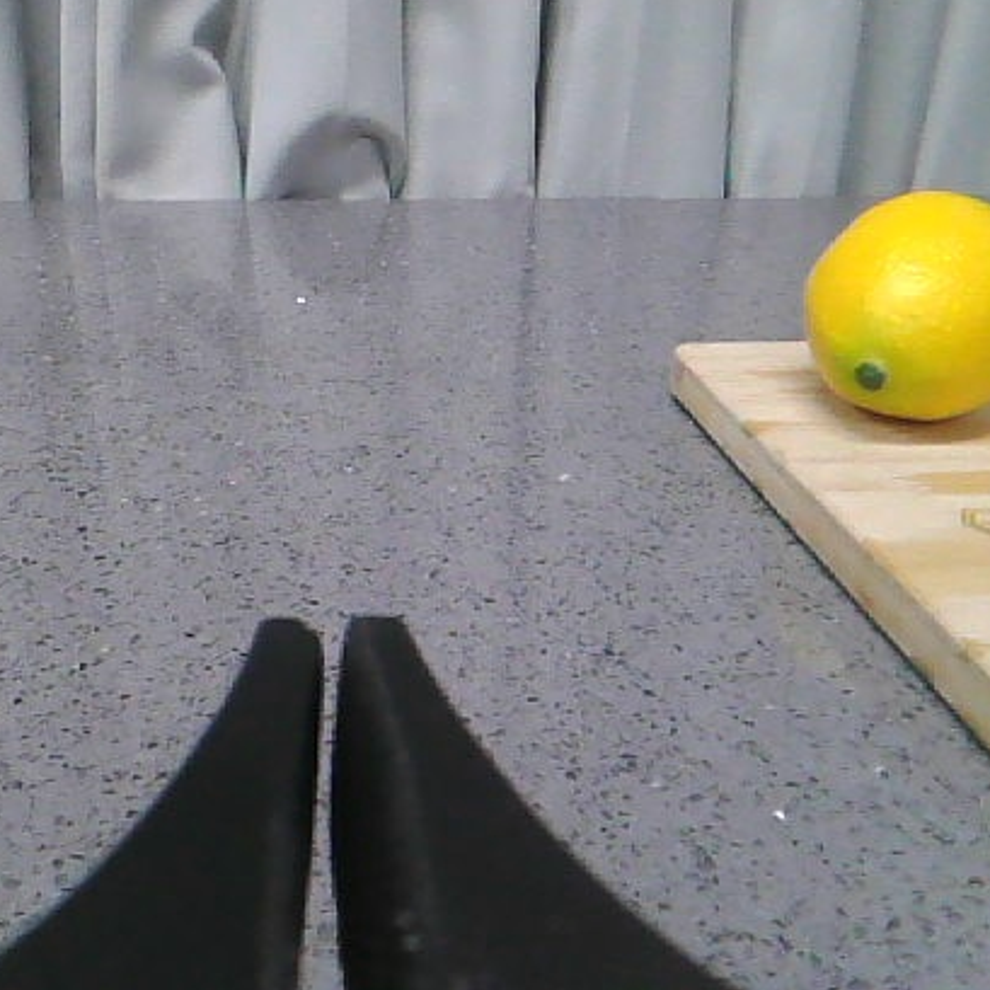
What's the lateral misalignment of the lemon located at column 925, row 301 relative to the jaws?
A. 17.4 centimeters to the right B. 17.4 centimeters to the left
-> A
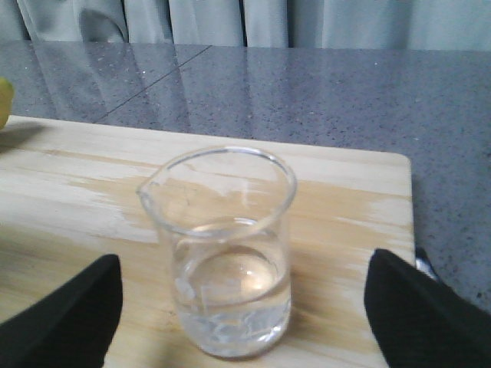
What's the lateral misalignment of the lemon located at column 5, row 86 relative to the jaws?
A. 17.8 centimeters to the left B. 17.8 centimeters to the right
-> A
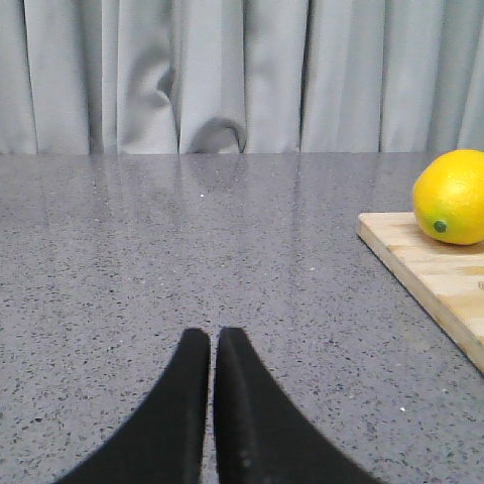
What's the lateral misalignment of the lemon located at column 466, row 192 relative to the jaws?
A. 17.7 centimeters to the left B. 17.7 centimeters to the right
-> B
